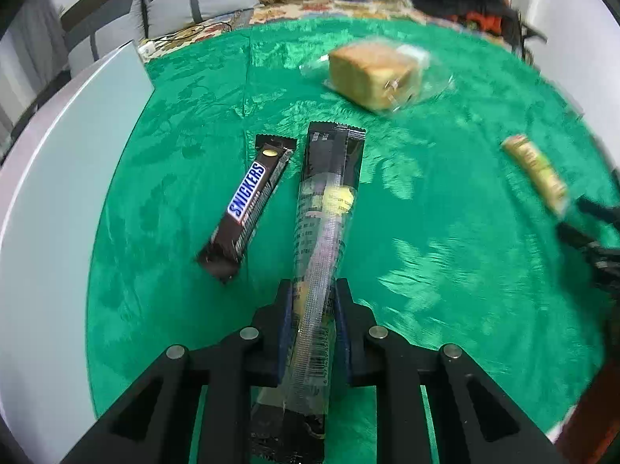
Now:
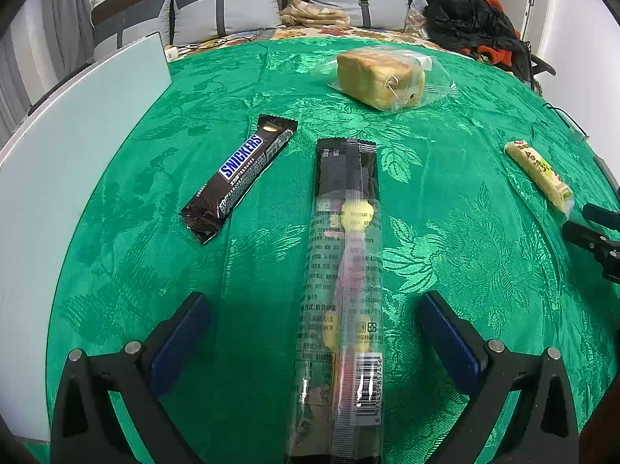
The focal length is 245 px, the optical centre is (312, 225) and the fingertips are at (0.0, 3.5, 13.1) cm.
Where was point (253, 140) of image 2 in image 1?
[255, 170]
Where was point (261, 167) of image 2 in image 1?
[266, 197]
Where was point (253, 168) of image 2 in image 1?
[260, 201]
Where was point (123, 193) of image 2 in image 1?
[131, 229]
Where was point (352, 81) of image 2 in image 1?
[347, 82]
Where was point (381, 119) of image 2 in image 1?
[379, 123]
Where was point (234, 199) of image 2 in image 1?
[246, 236]
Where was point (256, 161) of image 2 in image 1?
[262, 193]
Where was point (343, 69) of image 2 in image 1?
[336, 68]
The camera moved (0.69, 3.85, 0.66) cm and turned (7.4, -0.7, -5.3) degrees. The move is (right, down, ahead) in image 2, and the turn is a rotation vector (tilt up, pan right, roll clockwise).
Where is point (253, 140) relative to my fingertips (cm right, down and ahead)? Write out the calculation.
Same point in image 1: (255, 170)
Lens distortion: small
Corrected for the turn = (255, 170) rotated by (-7.4, 0.7, 5.3) degrees = (263, 198)
Shift in y = 198 − 140 = 58 px
Pixels from centre = 198 − 225 = -27 px
Depth = (focal length × move down − pixels from centre × move ahead) / shift = (245 × 3.85 − (-27) × 0.66) / 58 = (943.25 − (-17.82)) / 58 = 961.07 / 58 = 16.6 cm
Right of the camera ≈ -4.2 cm
Down from the camera ≈ -6.1 cm
From the fingertips = (right, down, depth) − fingertips = (-4.2, -6.1, 16.6) − (0.0, 3.5, 13.1) = (-4.2, -9.6, 3.5) cm
Between the fingers? no
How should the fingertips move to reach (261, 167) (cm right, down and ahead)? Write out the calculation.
Same point in image 1: (266, 197)
Lens distortion: small
Corrected for the turn = (266, 197) rotated by (-7.4, 0.7, 5.3) degrees = (271, 225)
Shift in y = 225 − 167 = 58 px
Pixels from centre = 225 − 225 = 0 px
Depth = (focal length × move down − pixels from centre × move ahead) / shift = (245 × 3.85 − 0 × 0.66) / 58 = (943.25 − 0) / 58 = 943.25 / 58 = 16.3 cm
Right of the camera ≈ -3.5 cm
Down from the camera ≈ -4.0 cm
From the fingertips = (right, down, depth) − fingertips = (-3.5, -4.0, 16.3) − (0.0, 3.5, 13.1) = (-3.5, -7.5, 3.2) cm
Between the fingers? no
